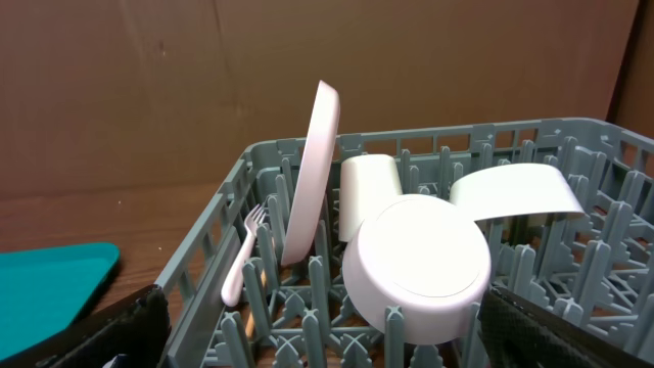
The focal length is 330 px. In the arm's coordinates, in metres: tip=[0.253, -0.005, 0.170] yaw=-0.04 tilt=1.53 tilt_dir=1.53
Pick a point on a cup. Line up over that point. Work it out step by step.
Cup: at (364, 194)
Going straight down, the gripper lands: below the image
Error right in the image ≈ 0.030 m
Error up in the image ≈ 0.211 m
Image right, in the arm's axes = (cos(yaw), sin(yaw)) = (cos(-0.04), sin(-0.04)) = (0.999, -0.040)
Image up, in the arm's axes = (-sin(yaw), cos(yaw)) = (0.040, 0.999)
Move = error right · image right + error up · image up = 0.030 · (0.999, -0.040) + 0.211 · (0.040, 0.999) = (0.038, 0.210) m
Target = tip + move = (0.253, -0.005) + (0.038, 0.210) = (0.291, 0.205) m
Distance to move = √(0.038² + 0.210²) = 0.213 m
Lined up to begin with (within 0.02 m)? 0.213 ≥ 0.02, so no
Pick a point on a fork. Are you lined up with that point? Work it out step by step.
Fork: at (234, 281)
Going straight down, the gripper lands: below the image
Error right in the image ≈ -0.104 m
Error up in the image ≈ 0.178 m
Image right, in the arm's axes = (cos(yaw), sin(yaw)) = (cos(-0.04), sin(-0.04)) = (0.999, -0.040)
Image up, in the arm's axes = (-sin(yaw), cos(yaw)) = (0.040, 0.999)
Move = error right · image right + error up · image up = -0.104 · (0.999, -0.040) + 0.178 · (0.040, 0.999) = (-0.097, 0.182) m
Target = tip + move = (0.253, -0.005) + (-0.097, 0.182) = (0.156, 0.177) m
Distance to move = √((-0.097)² + 0.182²) = 0.206 m
Lined up (within 0.02 m)? 0.206 ≥ 0.02, so no
